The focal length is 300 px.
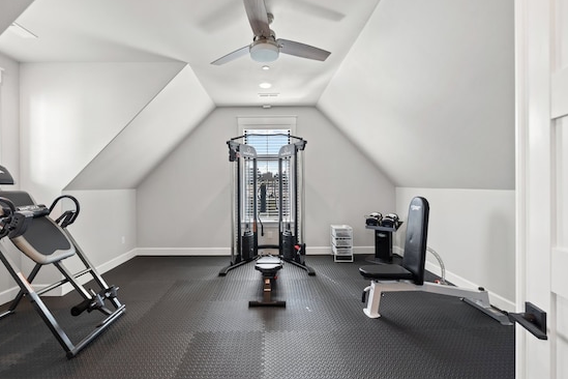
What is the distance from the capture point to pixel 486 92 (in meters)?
2.15

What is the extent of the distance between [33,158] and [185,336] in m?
2.60

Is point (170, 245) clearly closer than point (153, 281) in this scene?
No

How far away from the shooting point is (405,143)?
3646 mm

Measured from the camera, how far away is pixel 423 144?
3.33 m

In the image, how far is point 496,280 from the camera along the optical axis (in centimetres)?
302

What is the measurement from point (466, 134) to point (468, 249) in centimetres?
146

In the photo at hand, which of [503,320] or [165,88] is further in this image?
[165,88]

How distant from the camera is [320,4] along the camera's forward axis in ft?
7.23

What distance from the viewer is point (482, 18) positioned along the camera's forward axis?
1762mm

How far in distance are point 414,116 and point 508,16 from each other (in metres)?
1.42

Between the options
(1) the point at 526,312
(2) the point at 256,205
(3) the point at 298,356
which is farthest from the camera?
(2) the point at 256,205

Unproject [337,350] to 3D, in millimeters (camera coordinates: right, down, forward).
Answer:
(390, 1174, 2253)

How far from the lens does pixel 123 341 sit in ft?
7.69

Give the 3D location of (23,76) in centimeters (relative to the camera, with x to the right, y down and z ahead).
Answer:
(-289, -126, 322)

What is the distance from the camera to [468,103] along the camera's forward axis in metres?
2.36

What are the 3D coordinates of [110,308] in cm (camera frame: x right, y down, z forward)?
(-175, 119, 302)

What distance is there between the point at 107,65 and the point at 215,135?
2.09 metres

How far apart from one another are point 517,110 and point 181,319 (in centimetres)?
283

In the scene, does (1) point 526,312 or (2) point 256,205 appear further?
(2) point 256,205

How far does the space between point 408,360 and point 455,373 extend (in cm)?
28

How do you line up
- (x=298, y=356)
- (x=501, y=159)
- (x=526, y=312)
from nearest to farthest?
(x=526, y=312), (x=298, y=356), (x=501, y=159)

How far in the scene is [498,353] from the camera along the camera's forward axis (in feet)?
7.38
